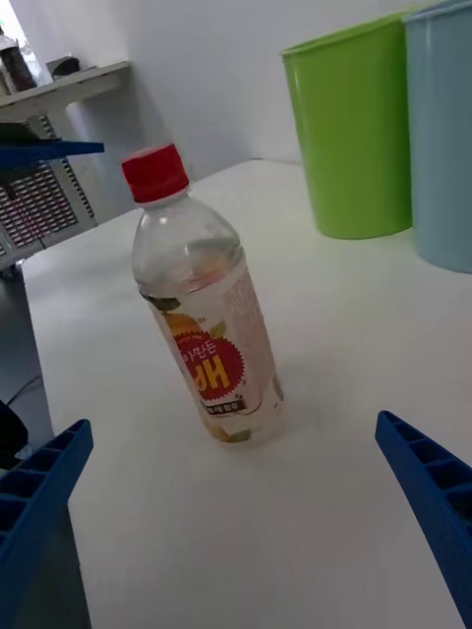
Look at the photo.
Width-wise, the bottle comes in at 2.4 inches.
